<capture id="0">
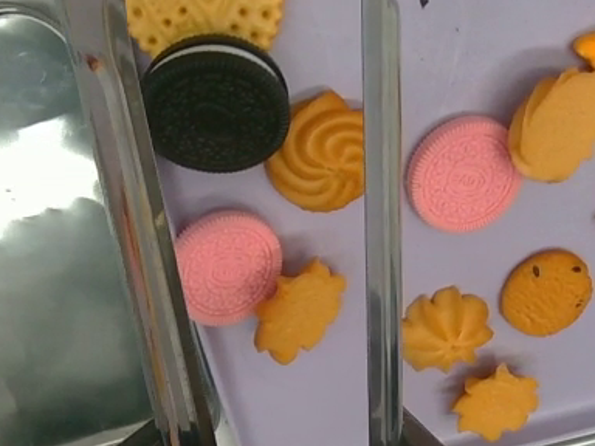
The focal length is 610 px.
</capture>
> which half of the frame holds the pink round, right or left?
right
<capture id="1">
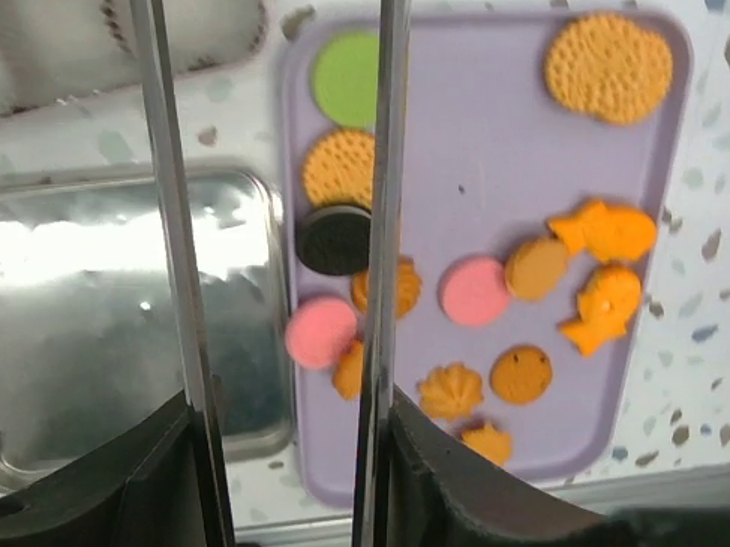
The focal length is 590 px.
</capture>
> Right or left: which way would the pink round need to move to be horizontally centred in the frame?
left
